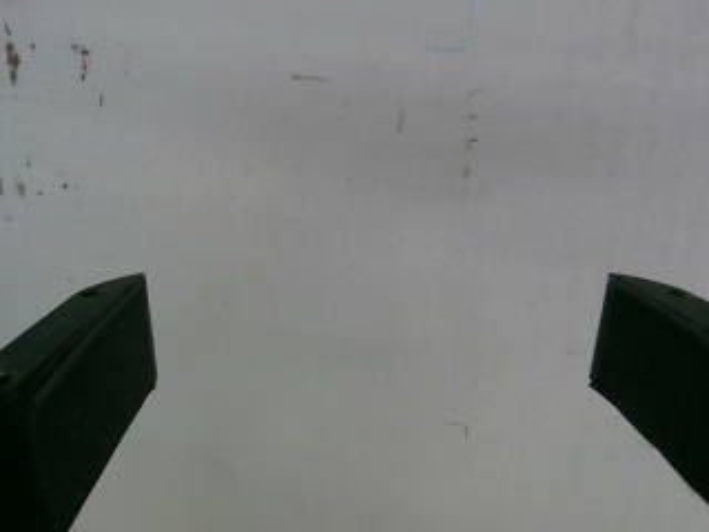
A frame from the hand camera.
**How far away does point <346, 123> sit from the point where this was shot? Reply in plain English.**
Around 18.8 cm.

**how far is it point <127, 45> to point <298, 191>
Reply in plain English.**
Approximately 9.3 cm.

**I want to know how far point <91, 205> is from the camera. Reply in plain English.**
Somewhere near 20.6 cm.

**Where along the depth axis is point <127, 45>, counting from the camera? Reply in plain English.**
The depth is 19.2 cm.

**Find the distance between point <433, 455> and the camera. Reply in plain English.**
About 21.0 cm from the camera.

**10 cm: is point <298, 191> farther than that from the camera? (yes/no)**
yes

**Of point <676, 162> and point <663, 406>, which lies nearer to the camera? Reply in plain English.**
Point <663, 406> is closer.

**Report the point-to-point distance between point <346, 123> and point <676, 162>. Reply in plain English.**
12.1 cm

